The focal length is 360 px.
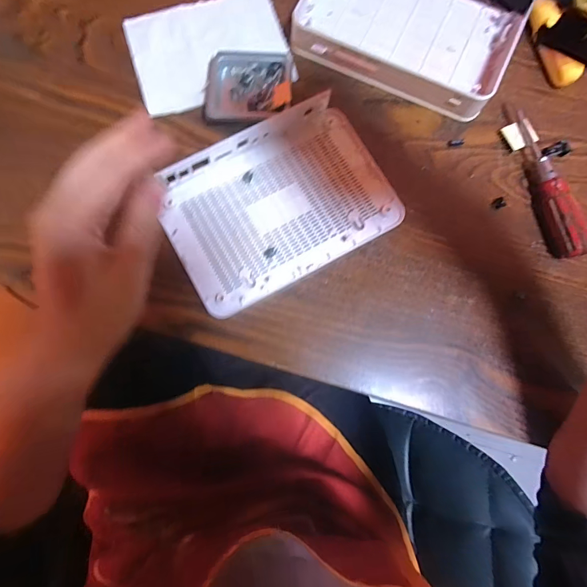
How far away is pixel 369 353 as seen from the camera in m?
0.289

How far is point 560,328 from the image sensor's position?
1.010ft

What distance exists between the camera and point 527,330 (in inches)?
12.07

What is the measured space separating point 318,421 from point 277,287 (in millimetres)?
253

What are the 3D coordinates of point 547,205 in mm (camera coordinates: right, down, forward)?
(203, -70, 312)

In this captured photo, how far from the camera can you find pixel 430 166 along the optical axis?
322 mm

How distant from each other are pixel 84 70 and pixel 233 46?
13.5 centimetres

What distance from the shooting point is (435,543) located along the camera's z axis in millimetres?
500

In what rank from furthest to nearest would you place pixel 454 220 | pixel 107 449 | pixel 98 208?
pixel 107 449
pixel 454 220
pixel 98 208

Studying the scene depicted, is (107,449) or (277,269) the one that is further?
(107,449)

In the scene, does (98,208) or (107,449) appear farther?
(107,449)

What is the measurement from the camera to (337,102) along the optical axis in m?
0.334

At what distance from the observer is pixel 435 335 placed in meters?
0.296

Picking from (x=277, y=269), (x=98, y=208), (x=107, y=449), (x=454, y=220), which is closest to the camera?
(x=98, y=208)

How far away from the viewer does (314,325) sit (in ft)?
0.940

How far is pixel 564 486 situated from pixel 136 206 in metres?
0.328

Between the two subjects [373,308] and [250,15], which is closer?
[373,308]

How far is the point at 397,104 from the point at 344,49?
6.5 centimetres

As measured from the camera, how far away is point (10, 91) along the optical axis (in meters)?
0.293

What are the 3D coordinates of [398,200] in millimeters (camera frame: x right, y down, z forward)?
(84, -75, 305)

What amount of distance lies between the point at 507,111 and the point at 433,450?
1.460 ft

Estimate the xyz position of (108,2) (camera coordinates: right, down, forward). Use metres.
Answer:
(-0.171, -0.266, 0.324)

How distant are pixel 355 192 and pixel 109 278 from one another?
0.687 ft
